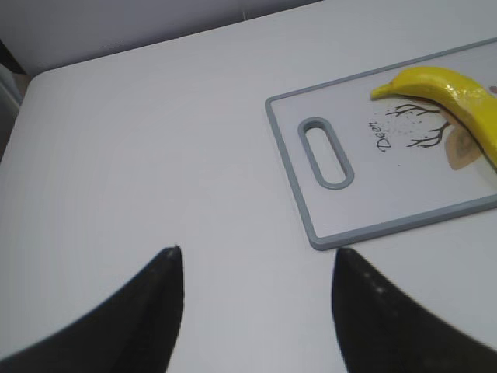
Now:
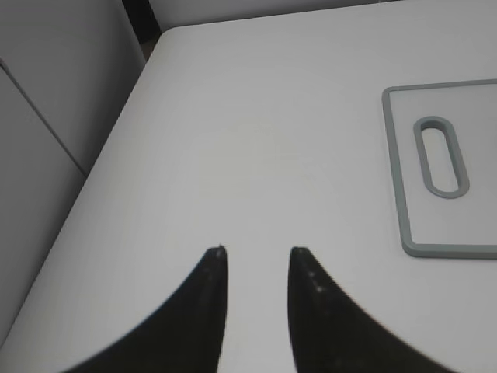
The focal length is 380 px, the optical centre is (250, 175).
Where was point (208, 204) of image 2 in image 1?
[113, 249]
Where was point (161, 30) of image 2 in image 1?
[30, 75]
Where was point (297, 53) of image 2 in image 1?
[179, 78]
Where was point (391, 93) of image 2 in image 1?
[272, 103]
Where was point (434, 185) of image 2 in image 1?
[325, 179]
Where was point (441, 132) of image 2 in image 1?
[322, 130]
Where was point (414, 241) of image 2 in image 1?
[317, 235]
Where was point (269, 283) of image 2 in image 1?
[191, 313]
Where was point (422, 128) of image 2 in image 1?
[305, 130]
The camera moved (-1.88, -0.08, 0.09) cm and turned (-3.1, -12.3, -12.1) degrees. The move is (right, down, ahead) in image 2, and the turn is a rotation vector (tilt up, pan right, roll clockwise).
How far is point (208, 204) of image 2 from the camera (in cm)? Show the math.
Same point in image 1: (113, 249)
Lens distortion: small
With the camera's turn undone = (113, 249) rotated by (3.1, 12.3, 12.1) degrees = (191, 204)
Disparity in x = 191 - 208 = -17 px
Pixels from centre = 191 - 250 = -59 px
Depth = (focal length * move right - pixels from centre * move ahead) / disparity = (380 * (-1.88) - (-59) * 0.09) / (-17) = (-714.4 - (-5.31)) / (-17) = -709.09 / (-17) = 41.7 cm
